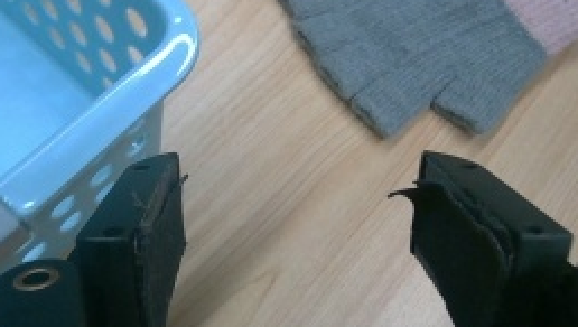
**Depth estimate for the surface at <189, 236>, please. I need it in inches.**
7.3in

**How much distance separates the camera from the surface at <269, 245> in inches?**
7.6in

**quick q: the surface at <538, 325> farther from cam than the surface at <209, 278>? Return a boolean.**
false

**What's the distance between the surface at <538, 325> and the surface at <209, 278> in inches?**
5.0in

**Estimate the camera's range to the surface at <218, 202>. I need it in inches.**
7.7in

**Give the 3D distance separating the surface at <283, 290> and the surface at <189, 236>. I need it in inches.**
1.7in

**More than 10in between the camera and the surface at <32, 63>? Return a boolean.**
false

**From the camera, how far is the surface at <283, 290> in inches?**
7.3in

